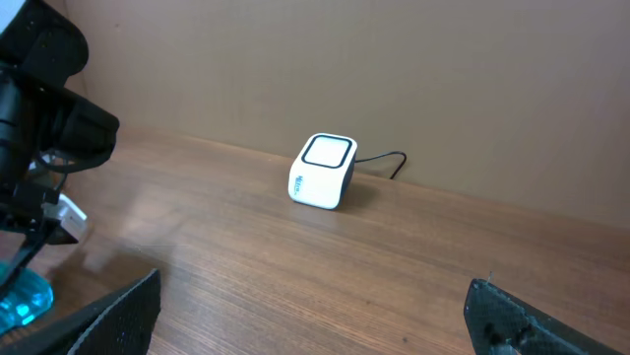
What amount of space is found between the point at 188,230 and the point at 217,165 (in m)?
0.233

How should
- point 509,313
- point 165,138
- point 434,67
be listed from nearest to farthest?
point 509,313, point 434,67, point 165,138

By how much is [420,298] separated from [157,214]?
38.0 cm

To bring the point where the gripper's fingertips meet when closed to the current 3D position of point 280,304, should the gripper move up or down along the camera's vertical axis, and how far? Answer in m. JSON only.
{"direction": "down", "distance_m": 0.099}

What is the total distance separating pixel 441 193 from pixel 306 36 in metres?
0.385

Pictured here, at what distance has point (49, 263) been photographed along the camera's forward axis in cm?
36.8

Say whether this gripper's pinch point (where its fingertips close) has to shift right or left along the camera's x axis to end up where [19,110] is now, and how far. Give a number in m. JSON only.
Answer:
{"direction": "left", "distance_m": 0.232}

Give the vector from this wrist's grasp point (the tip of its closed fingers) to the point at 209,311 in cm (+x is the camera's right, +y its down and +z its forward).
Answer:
(-10.3, 10.0, 22.5)

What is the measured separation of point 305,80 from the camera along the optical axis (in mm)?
635

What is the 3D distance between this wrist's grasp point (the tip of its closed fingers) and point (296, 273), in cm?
29.4

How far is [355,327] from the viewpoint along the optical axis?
1.020 feet

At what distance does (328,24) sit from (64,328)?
1.979 feet

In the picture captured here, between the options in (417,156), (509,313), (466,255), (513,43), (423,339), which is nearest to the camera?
(509,313)

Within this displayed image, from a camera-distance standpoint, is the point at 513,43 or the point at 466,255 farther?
the point at 513,43

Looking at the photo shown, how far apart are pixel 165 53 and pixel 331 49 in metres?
0.417

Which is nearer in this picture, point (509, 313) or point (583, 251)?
point (509, 313)

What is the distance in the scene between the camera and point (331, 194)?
19.66 inches

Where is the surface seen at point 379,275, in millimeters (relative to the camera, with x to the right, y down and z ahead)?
(80, 118, 380)

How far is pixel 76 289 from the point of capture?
0.336 meters

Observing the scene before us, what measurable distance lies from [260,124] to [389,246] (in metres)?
0.415

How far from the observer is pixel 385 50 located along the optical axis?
1.817ft

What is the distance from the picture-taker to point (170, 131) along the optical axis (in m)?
0.838

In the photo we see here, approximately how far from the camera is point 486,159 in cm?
55.2

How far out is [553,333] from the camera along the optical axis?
6.2 centimetres

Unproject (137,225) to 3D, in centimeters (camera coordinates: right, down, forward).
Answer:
(-24.7, 6.9, 45.0)

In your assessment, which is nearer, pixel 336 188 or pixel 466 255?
pixel 466 255

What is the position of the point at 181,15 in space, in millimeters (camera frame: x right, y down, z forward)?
(-286, -353, 696)
